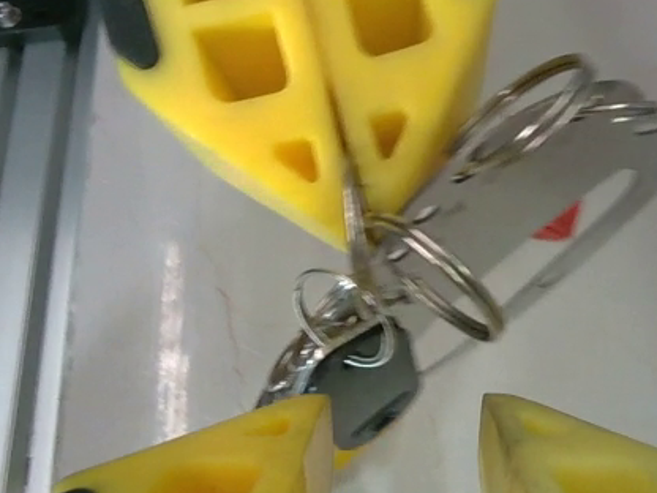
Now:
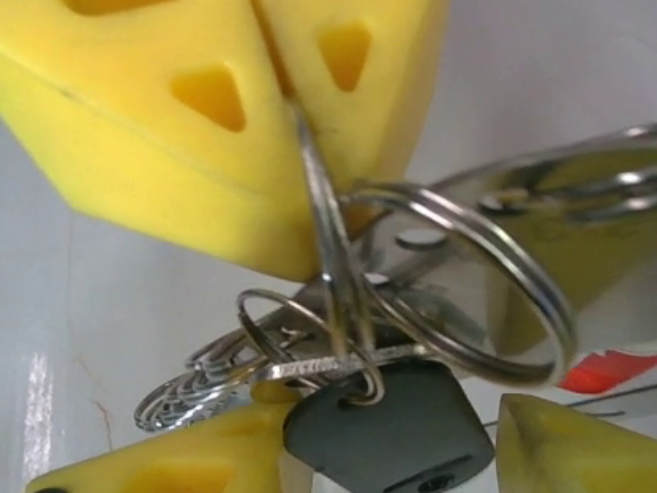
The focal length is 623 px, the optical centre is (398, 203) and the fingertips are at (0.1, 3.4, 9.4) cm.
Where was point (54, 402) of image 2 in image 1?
[185, 284]
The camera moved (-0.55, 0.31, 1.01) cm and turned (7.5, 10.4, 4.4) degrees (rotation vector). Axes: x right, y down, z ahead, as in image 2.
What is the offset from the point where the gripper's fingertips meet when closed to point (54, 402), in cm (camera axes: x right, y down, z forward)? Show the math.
In image 1: (185, 284)
Lens distortion: small
Corrected for the turn = (185, 284) rotated by (-7.5, -10.4, -4.4) degrees = (51, 403)
Parallax in x = 51 - 54 = -3 px, too small to triangulate
Estimated depth: about 22.6 cm
Right of the camera = (x - centre x) * depth / focal length = (54 - 398) * 22.6 / 623 = -12.5 cm
Down from the camera = (y - centre y) * depth / focal length = (402 - 203) * 22.6 / 623 = 7.2 cm
Offset = (right, down, depth) - fingertips = (-12.5, 7.2, 22.6) - (0.1, 3.4, 9.4) = (-12.6, 3.8, 13.2) cm
Between the fingers? no
